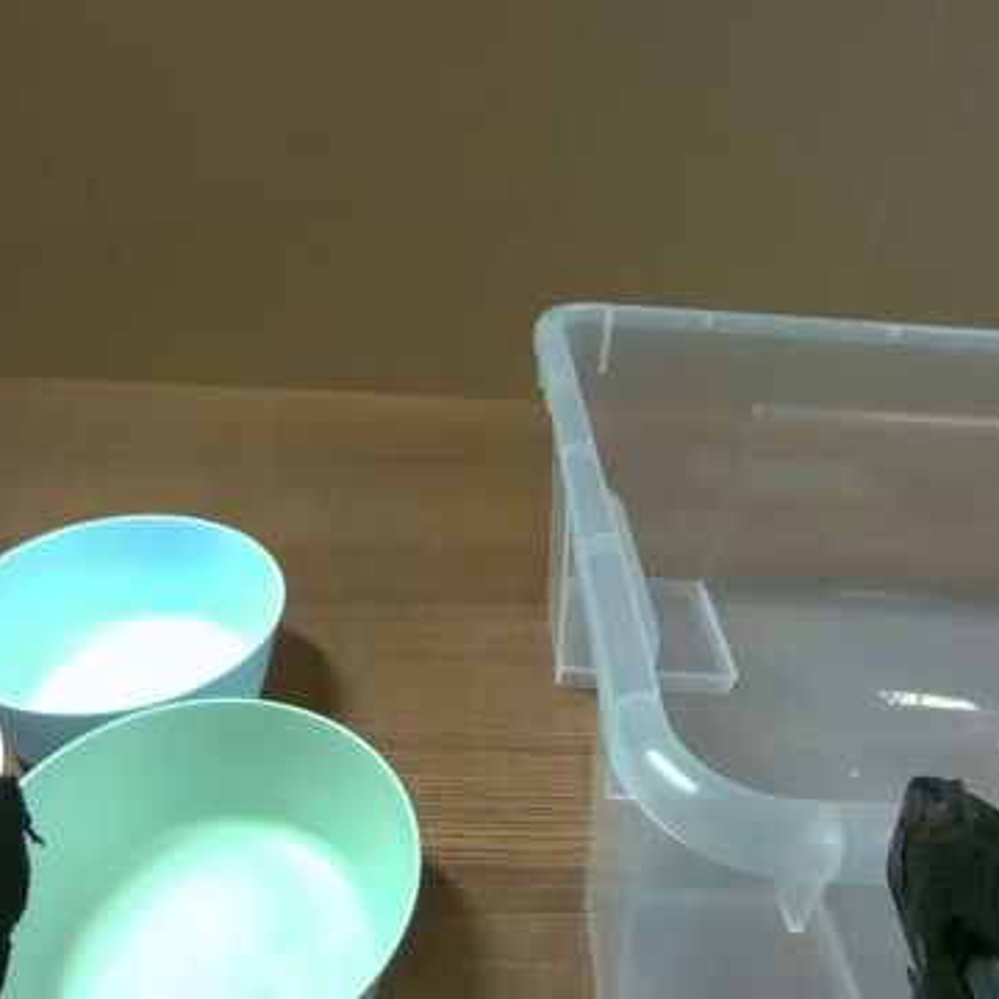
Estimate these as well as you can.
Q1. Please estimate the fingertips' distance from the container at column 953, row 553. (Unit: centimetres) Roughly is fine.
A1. 40cm

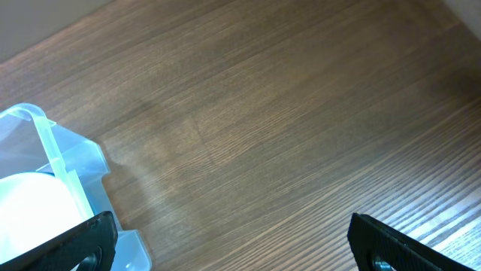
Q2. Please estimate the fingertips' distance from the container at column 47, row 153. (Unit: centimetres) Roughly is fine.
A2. 28cm

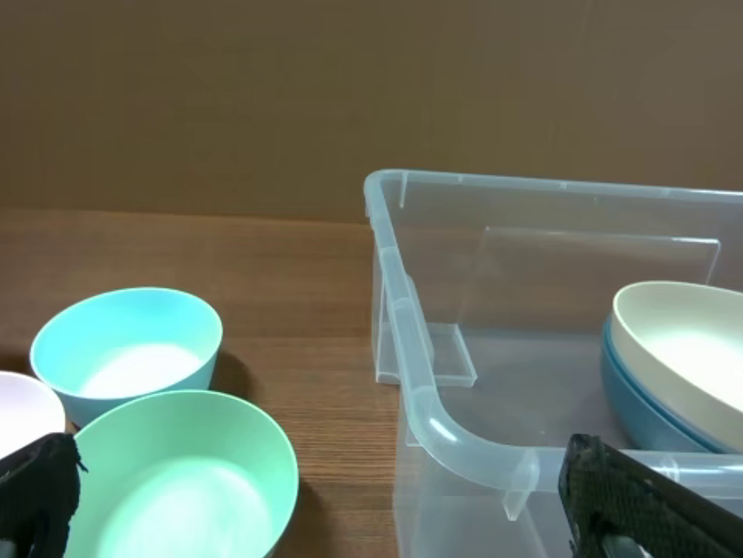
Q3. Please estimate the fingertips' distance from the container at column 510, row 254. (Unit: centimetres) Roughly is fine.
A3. 34cm

